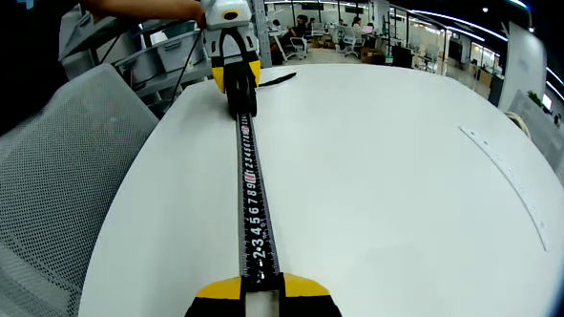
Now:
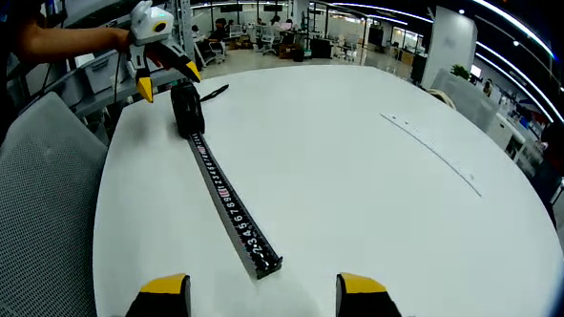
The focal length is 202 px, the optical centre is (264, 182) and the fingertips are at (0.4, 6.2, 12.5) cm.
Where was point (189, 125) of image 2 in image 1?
[238, 105]
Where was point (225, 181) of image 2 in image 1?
[257, 167]
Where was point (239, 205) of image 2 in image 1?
[260, 196]
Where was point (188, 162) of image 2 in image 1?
[230, 144]
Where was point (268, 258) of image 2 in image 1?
[267, 270]
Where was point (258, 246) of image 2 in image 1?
[261, 251]
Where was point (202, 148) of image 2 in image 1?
[247, 129]
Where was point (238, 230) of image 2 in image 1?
[246, 224]
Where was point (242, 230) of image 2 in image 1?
[252, 225]
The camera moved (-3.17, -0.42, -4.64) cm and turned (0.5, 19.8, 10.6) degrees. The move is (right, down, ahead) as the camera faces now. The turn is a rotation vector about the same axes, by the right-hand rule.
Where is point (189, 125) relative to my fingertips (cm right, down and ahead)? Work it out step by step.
Same point in image 1: (238, 105)
Lens distortion: too large to triangulate
Depth ≈ 30.3 cm
Right of the camera ≈ -12.2 cm
Down from the camera ≈ -9.2 cm
Offset = (right, down, depth) − fingertips = (-12.2, -9.2, 30.3) − (0.4, 6.2, 12.5) = (-12.6, -15.4, 17.8) cm
Is that point where the fingertips would close? no
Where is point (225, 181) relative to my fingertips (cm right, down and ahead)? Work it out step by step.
Same point in image 1: (257, 167)
Lens distortion: small
Without the rotation = (257, 167) rotated by (-0.5, -19.8, -10.6) degrees = (181, 176)
Shift in x = 181 − 225 = -44 px
Pixels from centre = 181 − 264 = -83 px
Depth = (focal length × move right − pixels from centre × move ahead) ÷ shift = (202 × (-3.17) − (-83) × (-4.64)) ÷ (-44) = (-640.34 − 385.12) ÷ (-44) = -1025.46 ÷ (-44) = 23.3 cm
Right of the camera = (x − centre x) × depth ÷ focal length = (225 − 264) × 23.3 ÷ 202 = -4.5 cm
Down from the camera = (y − centre y) × depth ÷ focal length = (181 − 182) × 23.3 ÷ 202 = -0.1 cm
Offset = (right, down, depth) − fingertips = (-4.5, -0.1, 23.3) − (0.4, 6.2, 12.5) = (-4.9, -6.3, 10.8) cm
Is that point where the fingertips would close? no
